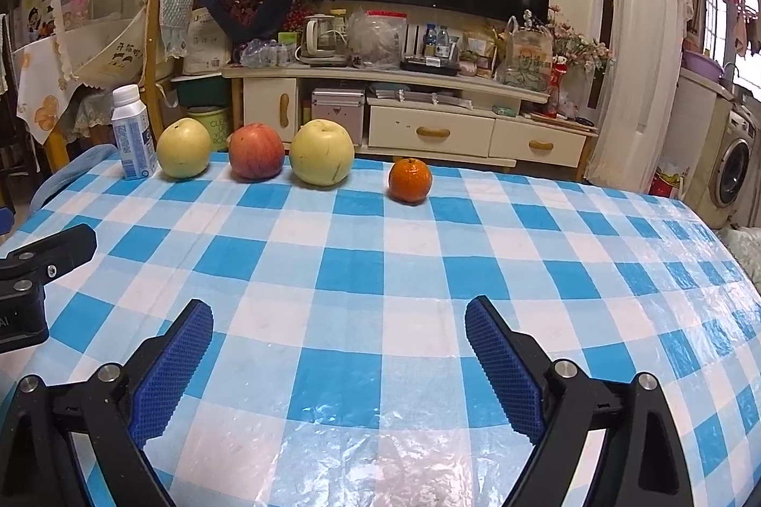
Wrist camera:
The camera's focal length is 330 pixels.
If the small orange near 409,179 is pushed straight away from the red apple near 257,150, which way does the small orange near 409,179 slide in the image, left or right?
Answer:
right
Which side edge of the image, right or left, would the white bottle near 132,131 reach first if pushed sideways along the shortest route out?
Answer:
left
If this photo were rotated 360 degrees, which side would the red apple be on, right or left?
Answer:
left
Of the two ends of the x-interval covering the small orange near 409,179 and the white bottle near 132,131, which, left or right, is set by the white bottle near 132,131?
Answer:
left
